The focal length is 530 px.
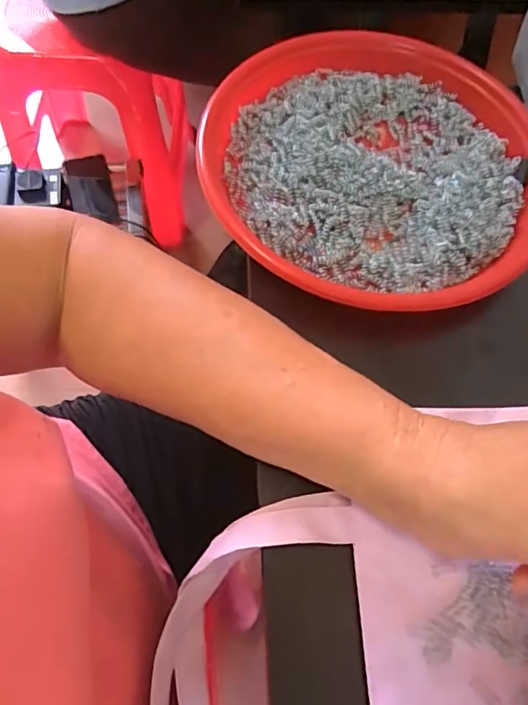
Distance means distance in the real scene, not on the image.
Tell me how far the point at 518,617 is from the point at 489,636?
18mm

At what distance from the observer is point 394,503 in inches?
8.98

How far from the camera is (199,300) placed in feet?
0.888

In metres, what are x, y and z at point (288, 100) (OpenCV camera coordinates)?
(0.018, -0.190, 0.384)

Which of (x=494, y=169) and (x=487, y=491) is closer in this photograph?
(x=487, y=491)

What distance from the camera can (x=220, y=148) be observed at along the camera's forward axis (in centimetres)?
36.9

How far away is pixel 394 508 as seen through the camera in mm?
230

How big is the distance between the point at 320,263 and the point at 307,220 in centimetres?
3.4

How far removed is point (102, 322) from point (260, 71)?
0.237m

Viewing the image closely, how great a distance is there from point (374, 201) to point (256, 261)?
10.0 centimetres

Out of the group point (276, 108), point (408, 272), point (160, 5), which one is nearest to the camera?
point (408, 272)

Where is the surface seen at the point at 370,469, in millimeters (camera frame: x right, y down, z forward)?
(44, 48, 227)

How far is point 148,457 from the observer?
19.85 inches

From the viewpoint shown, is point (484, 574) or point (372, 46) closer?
point (484, 574)

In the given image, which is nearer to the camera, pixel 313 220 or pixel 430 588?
pixel 430 588

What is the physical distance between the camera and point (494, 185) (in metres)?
0.364

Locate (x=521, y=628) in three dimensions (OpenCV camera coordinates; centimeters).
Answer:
(12.2, 13.0, 26.6)

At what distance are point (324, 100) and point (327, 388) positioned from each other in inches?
9.82

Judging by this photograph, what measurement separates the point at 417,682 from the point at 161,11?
0.812 m

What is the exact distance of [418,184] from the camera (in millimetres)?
364

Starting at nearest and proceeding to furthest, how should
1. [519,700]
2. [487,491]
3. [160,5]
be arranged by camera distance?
[487,491], [519,700], [160,5]

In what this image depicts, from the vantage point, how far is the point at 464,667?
259mm

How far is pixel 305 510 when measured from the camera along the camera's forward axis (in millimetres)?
275
